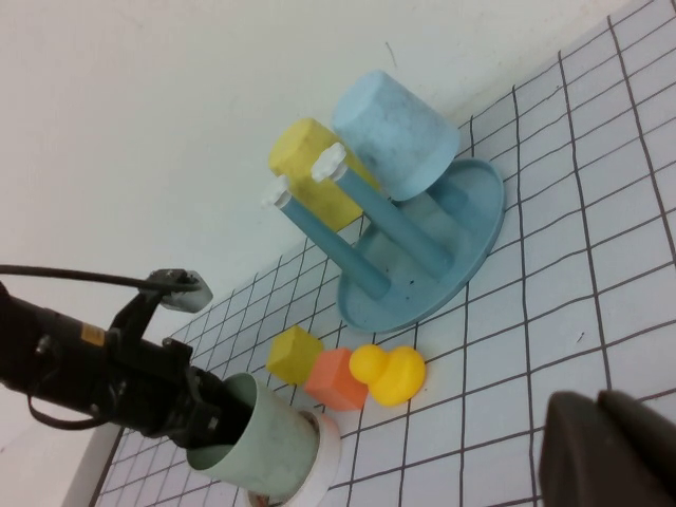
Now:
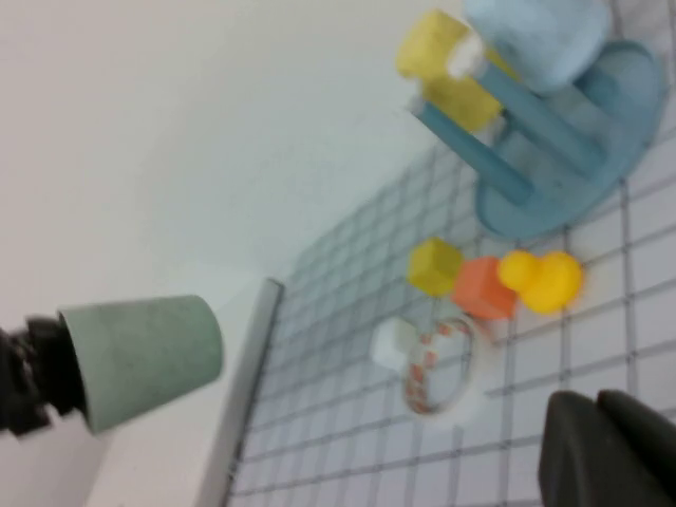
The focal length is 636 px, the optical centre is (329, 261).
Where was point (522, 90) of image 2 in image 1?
[379, 194]
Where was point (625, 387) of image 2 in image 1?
[458, 482]
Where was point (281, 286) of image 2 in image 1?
hidden
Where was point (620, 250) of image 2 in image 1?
[460, 350]
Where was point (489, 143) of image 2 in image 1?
[353, 240]
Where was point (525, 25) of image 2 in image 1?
[384, 137]
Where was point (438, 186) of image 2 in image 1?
[308, 276]
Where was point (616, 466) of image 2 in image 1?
on the gripper
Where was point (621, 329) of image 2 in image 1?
[456, 425]
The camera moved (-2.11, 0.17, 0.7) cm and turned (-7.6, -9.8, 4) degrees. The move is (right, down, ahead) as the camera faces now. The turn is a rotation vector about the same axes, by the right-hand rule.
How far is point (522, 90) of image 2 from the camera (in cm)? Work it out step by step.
In image 1: (379, 194)
Lens distortion: small
Without the rotation = (379, 194) rotated by (7.6, 9.8, -4) degrees = (486, 96)
Parallax in x = 486 − 522 = -36 px
Pixels from centre = 486 − 329 = 157 px
Depth = (focal length × move right − pixels from centre × move ahead) / parallax = (636 × (-2.11) − 157 × 0.7) / (-36) = (-1341.96 − 109.9) / (-36) = -1451.86 / (-36) = 40.3 cm
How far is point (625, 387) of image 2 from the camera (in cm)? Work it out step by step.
In image 1: (458, 482)
Lens distortion: small
Without the rotation = (458, 482) rotated by (7.6, 9.8, -4) degrees = (582, 387)
Parallax in x = 582 − 625 = -43 px
Pixels from centre = 582 − 329 = 253 px
Depth = (focal length × move right − pixels from centre × move ahead) / parallax = (636 × (-2.11) − 253 × 0.7) / (-43) = (-1341.96 − 177.1) / (-43) = -1519.06 / (-43) = 35.3 cm
